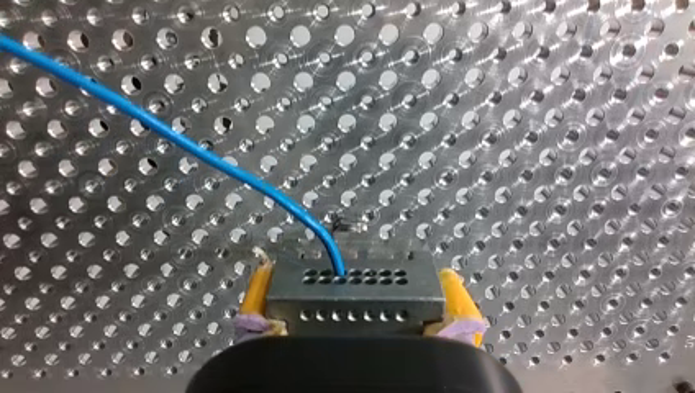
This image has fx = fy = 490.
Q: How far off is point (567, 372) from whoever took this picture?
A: 0.304 meters
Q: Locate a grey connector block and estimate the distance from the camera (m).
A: (353, 303), 0.122 meters
